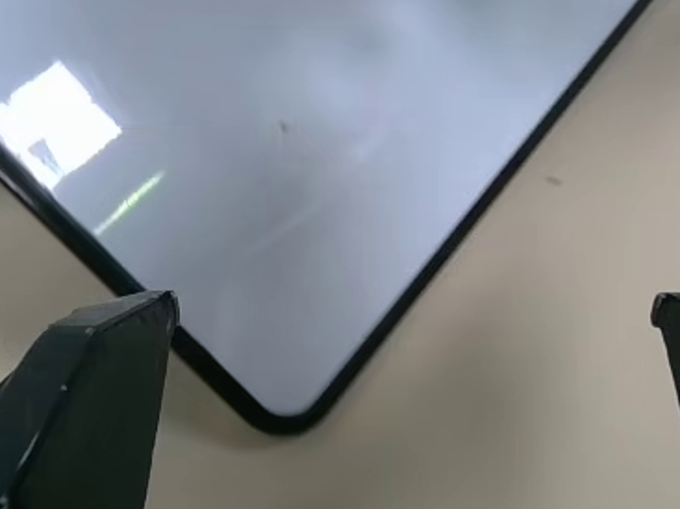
(1) closer to camera: the spot at x=34, y=382 or the spot at x=478, y=108?
Solution: Pretty sure it's the spot at x=34, y=382.
(2) How much distance separates the camera from the spot at x=297, y=408?
Solution: 6 inches from the camera.
(3) How far does the camera sit from the spot at x=182, y=108?
Solution: Looks like 6 inches.
